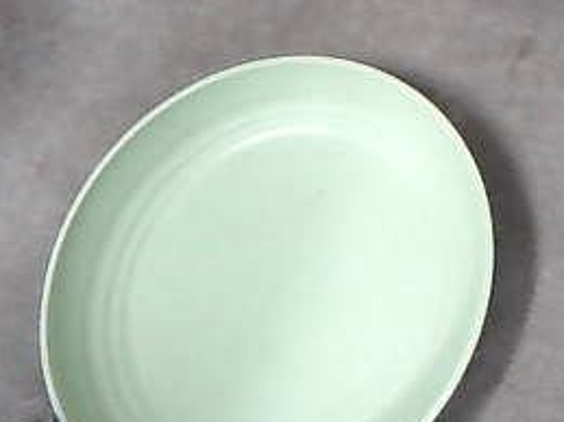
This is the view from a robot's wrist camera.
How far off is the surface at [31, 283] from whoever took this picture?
47.9 centimeters.

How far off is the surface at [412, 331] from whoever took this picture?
38.1 centimeters.

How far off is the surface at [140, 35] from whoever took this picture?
50.8 centimeters.

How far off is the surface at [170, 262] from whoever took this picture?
44.0 centimeters.

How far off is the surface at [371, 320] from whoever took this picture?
39.0 centimeters.

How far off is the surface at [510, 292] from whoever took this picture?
37.5 centimeters.

